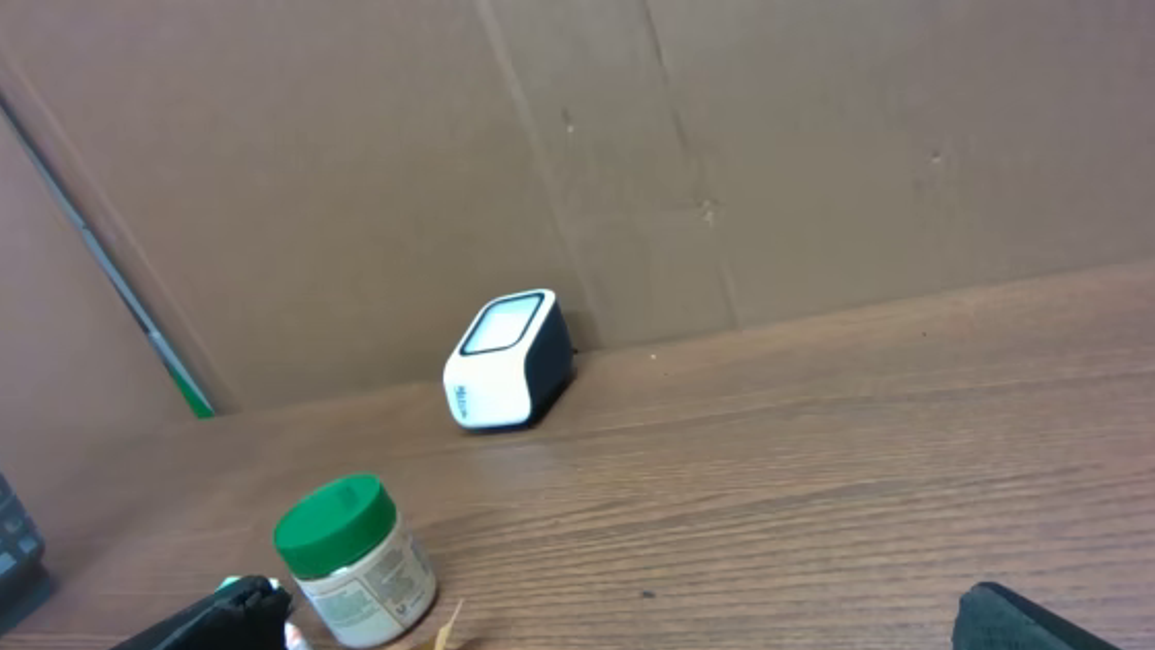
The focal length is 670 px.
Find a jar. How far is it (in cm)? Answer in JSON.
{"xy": [347, 547], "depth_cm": 36.7}
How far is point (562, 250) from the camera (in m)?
0.674
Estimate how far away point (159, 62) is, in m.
0.734
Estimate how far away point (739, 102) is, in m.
0.553
